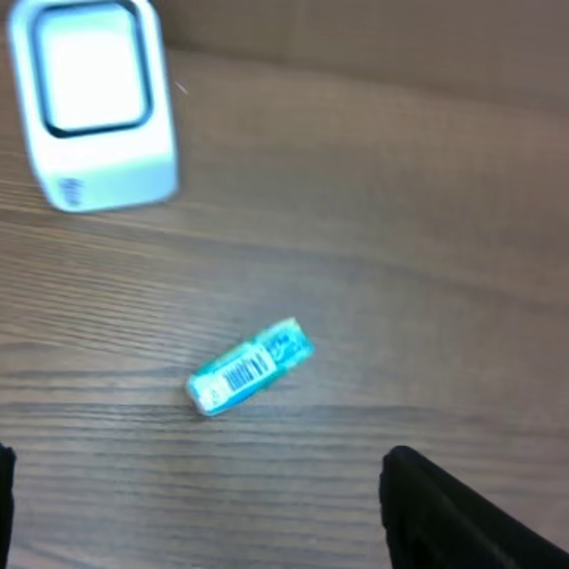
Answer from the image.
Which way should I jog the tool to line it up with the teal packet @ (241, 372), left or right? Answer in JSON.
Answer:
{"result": "right"}
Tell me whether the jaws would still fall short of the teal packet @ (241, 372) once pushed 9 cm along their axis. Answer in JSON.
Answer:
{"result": true}
